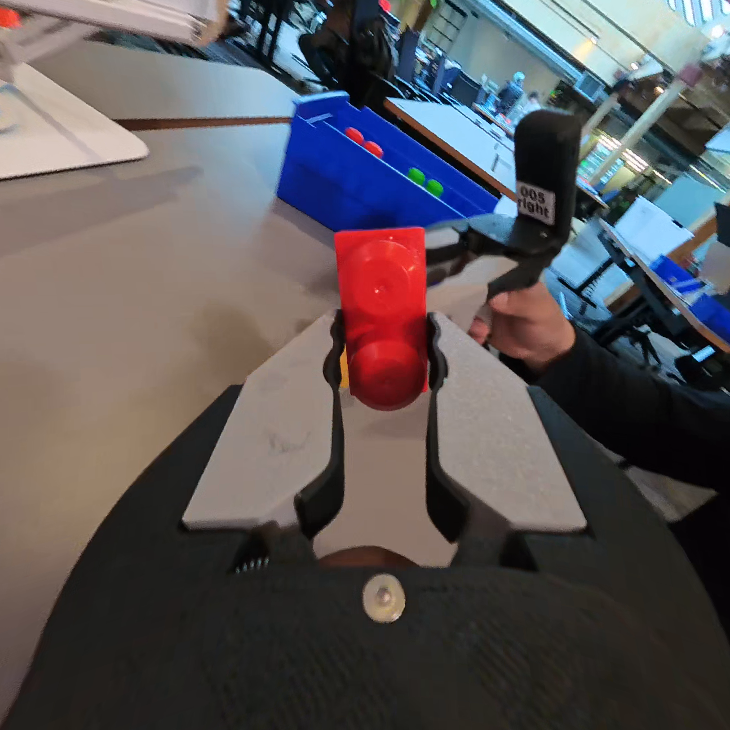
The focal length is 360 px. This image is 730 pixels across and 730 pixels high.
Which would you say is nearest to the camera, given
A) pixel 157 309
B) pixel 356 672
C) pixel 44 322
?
pixel 356 672

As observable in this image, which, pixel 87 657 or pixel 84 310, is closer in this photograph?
pixel 87 657

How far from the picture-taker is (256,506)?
68 mm

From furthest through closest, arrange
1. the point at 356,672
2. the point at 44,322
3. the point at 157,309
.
the point at 157,309 → the point at 44,322 → the point at 356,672

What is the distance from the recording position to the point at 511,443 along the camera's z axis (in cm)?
7.7

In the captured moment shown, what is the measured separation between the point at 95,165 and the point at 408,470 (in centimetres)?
35.6

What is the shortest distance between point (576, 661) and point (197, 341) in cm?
25.0

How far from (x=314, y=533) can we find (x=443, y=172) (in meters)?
0.582

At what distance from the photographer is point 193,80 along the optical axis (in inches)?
20.98

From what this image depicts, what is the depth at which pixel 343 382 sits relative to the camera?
0.276 m

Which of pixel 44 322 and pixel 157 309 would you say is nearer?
pixel 44 322

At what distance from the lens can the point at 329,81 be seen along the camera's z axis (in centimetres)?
329.8

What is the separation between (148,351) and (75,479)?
0.080 meters

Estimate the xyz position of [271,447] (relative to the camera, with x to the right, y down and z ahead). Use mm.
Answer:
(-19, 17, 79)

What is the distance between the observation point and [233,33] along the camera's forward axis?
3.512 meters

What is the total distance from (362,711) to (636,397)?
0.436m

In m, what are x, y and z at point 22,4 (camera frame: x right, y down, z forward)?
(-0.168, -0.179, 0.180)

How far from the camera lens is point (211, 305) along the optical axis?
27.3 cm

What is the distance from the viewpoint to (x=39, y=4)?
186mm

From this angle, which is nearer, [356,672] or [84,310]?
[356,672]

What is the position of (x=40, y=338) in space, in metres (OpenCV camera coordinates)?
(-0.170, -0.016, 0.204)

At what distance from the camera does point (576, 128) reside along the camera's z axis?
22.3 cm

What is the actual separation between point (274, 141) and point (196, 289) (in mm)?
376
